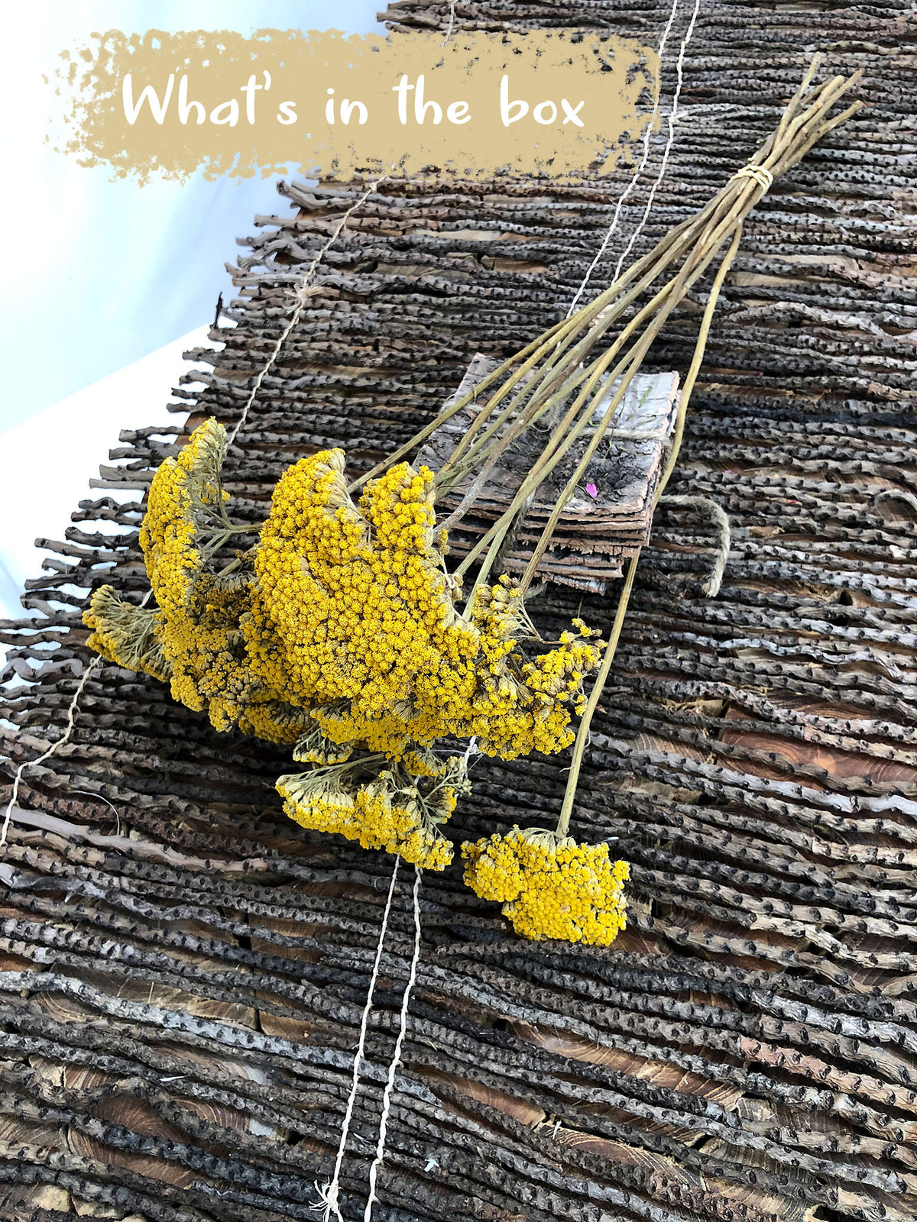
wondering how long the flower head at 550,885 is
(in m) 0.078 meters
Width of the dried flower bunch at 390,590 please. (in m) 0.277 meters
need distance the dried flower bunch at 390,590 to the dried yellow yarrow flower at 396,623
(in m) 0.015 meters
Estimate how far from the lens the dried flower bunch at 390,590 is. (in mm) 579 millimeters
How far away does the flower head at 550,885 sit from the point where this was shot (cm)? 60.1 centimeters
